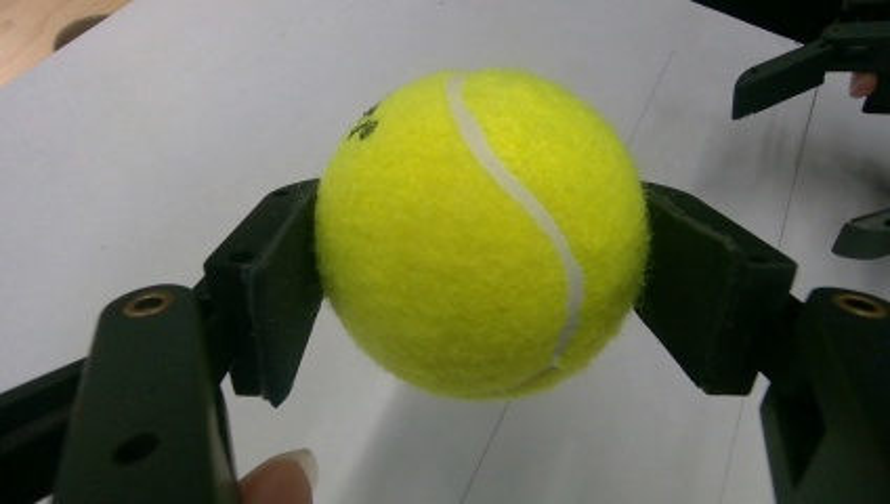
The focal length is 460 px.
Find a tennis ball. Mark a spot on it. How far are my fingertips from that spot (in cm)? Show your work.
Where the fingertips would meet: at (465, 232), depth ≈ 10.8 cm
Tennis ball: at (483, 232), depth ≈ 6.0 cm
Ahead = object depth - fingertip depth = 6.0 - 10.8 = -4.8 cm
Right of the fingertips ≈ 0.0 cm
Down from the fingertips ≈ 0.2 cm
Total distance = sqrt(ahead^2 + right^2 + down^2) = sqrt((-4.8)^2 + 0.0^2 + 0.2^2) = 4.8 cm
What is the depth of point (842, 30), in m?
0.21
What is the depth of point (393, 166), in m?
0.06
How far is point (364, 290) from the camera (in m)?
0.07
